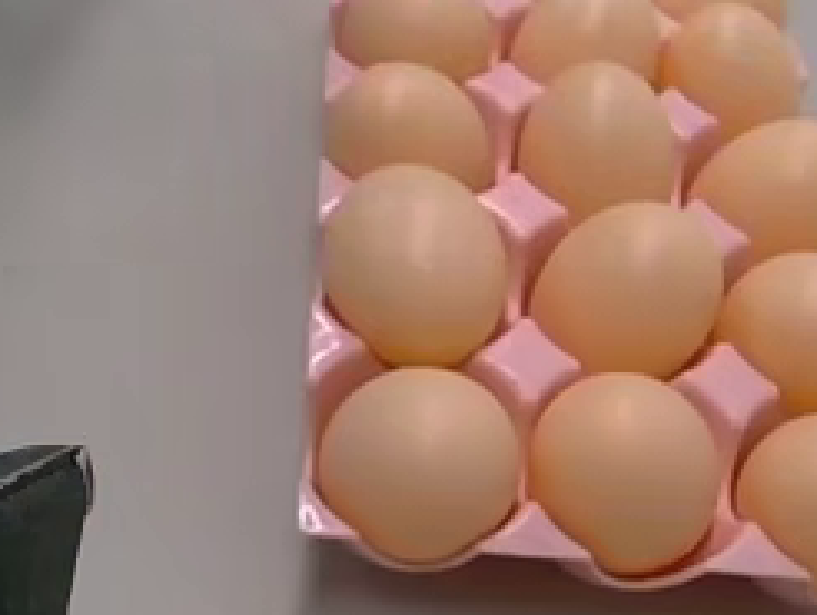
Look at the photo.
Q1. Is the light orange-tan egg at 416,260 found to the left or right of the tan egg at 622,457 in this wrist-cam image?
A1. left

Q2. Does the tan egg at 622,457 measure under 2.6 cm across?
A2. nope

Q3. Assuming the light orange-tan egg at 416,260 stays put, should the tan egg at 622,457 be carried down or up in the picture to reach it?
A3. up

